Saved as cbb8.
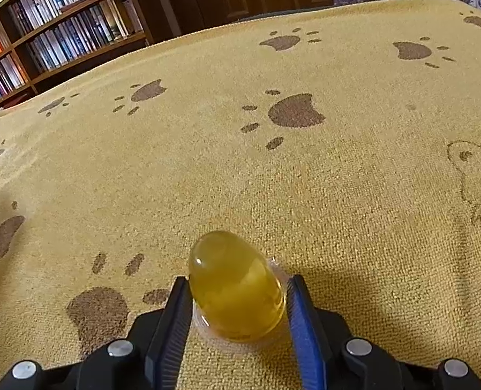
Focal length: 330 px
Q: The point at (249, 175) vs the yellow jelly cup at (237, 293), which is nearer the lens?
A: The yellow jelly cup at (237, 293).
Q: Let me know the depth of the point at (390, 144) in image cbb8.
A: 18 cm.
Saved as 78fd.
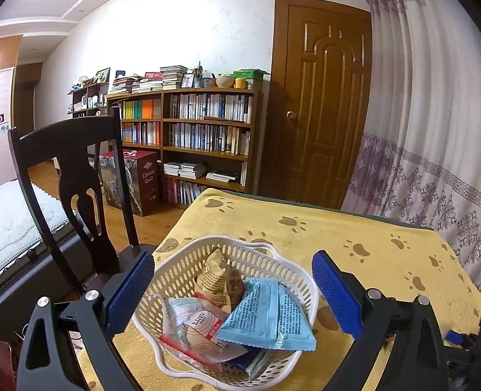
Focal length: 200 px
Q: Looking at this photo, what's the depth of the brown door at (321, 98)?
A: 139 cm.
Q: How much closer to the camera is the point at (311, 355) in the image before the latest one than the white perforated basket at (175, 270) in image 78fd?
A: 14 cm.
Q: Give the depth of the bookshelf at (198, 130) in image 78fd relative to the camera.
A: 161 cm.
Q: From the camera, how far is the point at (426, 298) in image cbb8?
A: 11 cm.
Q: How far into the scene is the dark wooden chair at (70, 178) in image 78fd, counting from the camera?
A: 43 cm.
